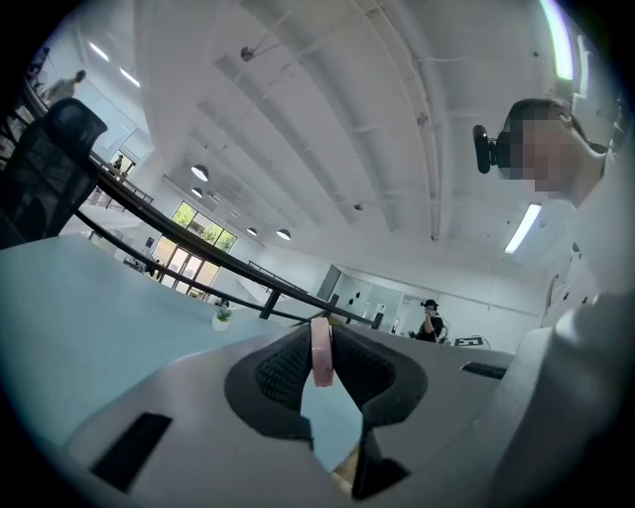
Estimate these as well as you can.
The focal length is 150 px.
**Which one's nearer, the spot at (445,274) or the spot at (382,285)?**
The spot at (445,274).

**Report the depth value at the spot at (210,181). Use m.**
About 5.29m.

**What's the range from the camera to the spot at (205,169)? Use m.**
About 2.92m.

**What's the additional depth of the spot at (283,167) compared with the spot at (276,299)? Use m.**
About 2.96m.

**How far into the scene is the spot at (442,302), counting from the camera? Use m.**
About 2.78m.

